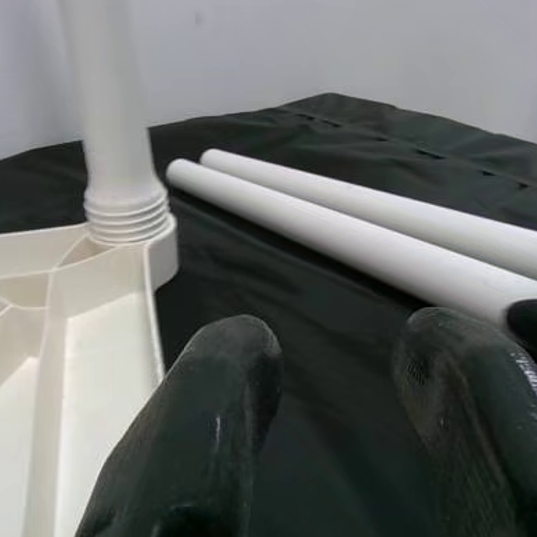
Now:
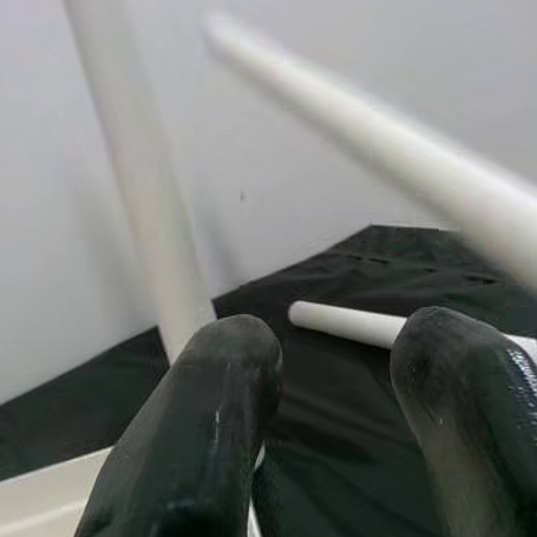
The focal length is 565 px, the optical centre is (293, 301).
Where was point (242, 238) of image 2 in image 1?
[189, 66]
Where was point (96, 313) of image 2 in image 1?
[11, 108]
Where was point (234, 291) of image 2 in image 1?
[176, 123]
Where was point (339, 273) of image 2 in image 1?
[288, 125]
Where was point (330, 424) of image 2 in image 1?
[251, 254]
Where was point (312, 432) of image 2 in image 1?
[230, 259]
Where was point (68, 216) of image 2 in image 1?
out of view
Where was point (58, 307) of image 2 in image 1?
out of view
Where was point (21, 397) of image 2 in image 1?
out of view
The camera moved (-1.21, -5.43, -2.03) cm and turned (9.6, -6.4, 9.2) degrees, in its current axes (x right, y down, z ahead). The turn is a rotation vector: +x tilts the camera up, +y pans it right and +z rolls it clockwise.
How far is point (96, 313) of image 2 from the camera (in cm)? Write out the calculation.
Match in image 1: (11, 108)
Lens distortion: small
Corrected for the turn = (11, 108) rotated by (-9.6, 6.4, -9.2) degrees = (77, 253)
Shift in y = 253 − 313 = -60 px
Pixels from centre = 253 − 301 = -48 px
Depth = (focal length × move down − pixels from centre × move ahead) / shift = (565 × (-5.43) − (-48) × (-2.03)) / (-60) = (-3067.95 − 97.44) / (-60) = -3165.39 / (-60) = 52.8 cm
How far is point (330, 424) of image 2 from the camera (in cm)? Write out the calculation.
Match in image 1: (251, 254)
Lens distortion: small
Corrected for the turn = (251, 254) rotated by (-9.6, 6.4, -9.2) degrees = (315, 351)
Shift in y = 351 − 424 = -73 px
Pixels from centre = 351 − 301 = 50 px
Depth = (focal length × move down − pixels from centre × move ahead) / shift = (565 × (-5.43) − 50 × (-2.03)) / (-73) = (-3067.95 − (-101.5)) / (-73) = -2966.45 / (-73) = 40.6 cm
